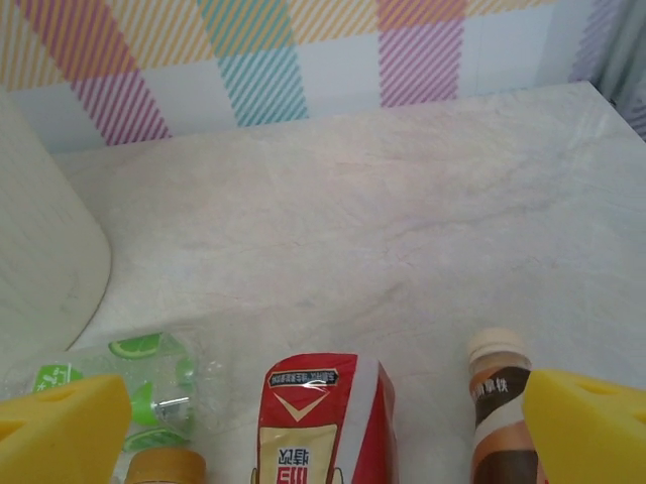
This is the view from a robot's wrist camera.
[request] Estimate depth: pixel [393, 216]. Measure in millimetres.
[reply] About 343 millimetres
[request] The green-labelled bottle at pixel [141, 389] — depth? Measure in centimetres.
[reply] About 21.0 centimetres
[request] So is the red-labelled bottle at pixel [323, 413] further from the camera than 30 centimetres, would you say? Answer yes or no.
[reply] No
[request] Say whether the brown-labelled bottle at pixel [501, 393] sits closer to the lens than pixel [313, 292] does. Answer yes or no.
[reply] Yes
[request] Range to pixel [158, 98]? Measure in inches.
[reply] About 18.0 inches
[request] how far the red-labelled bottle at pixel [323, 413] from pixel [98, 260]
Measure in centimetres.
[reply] About 24.8 centimetres
